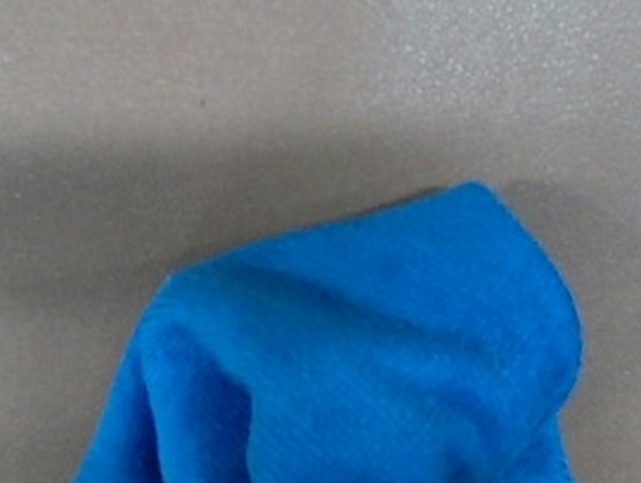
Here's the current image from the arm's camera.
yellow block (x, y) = Not in this picture
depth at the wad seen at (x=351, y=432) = 12.0 cm
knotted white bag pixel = No knotted white bag in this image
